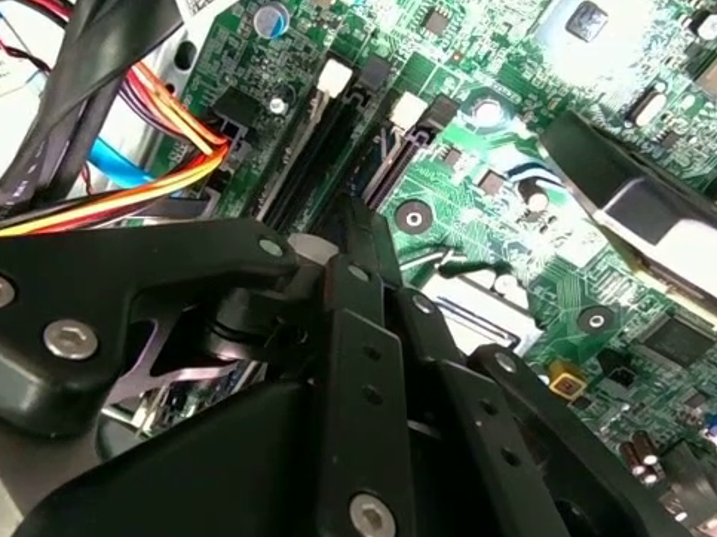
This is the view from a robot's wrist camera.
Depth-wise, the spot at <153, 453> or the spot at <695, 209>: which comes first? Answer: The nearer one is the spot at <153, 453>.
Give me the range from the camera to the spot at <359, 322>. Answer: The camera is 10.0 cm from the spot at <359, 322>.
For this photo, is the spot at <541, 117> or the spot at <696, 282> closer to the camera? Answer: The spot at <696, 282> is closer.
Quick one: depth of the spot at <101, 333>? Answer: I'd estimate 7.3 cm.
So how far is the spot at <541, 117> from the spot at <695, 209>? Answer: Looks like 6.8 cm.
